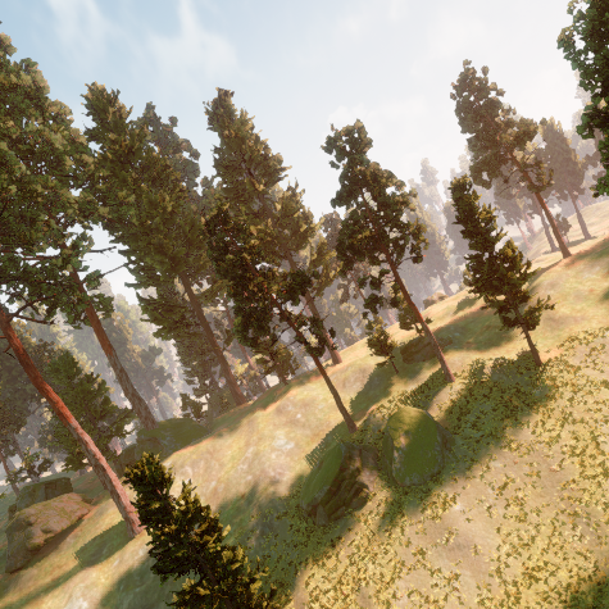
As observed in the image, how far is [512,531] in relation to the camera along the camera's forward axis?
76.6ft

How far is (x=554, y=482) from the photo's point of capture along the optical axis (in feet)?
79.3

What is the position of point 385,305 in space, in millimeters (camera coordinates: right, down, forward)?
(14093, 400, 70637)

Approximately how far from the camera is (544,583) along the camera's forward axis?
20333 mm

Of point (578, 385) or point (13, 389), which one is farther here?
point (13, 389)

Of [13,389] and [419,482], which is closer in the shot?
[419,482]

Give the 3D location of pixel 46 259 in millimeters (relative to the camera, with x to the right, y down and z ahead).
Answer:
(-25776, -4349, 42757)

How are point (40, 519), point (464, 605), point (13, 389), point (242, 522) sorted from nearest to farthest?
point (464, 605), point (242, 522), point (40, 519), point (13, 389)

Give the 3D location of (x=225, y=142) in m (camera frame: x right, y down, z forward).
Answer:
(-10.63, -21.65, 57.39)

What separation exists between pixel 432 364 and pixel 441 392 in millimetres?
4907

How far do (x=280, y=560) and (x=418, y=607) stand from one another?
41.4 feet

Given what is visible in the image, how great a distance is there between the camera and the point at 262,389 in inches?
2949

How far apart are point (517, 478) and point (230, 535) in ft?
79.4

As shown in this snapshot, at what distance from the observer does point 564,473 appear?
79.1 ft

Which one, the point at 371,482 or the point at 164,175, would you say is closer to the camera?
the point at 371,482

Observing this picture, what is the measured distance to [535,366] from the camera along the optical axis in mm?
32719

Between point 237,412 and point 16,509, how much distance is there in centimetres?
2912

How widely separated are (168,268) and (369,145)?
33.2 m

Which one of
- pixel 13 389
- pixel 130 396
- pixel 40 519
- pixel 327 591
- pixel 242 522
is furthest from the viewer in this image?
pixel 13 389

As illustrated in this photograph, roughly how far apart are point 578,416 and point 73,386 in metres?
62.5

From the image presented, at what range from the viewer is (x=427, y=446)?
2926 centimetres

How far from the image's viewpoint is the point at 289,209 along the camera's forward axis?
57.4 meters

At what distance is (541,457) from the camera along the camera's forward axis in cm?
2569
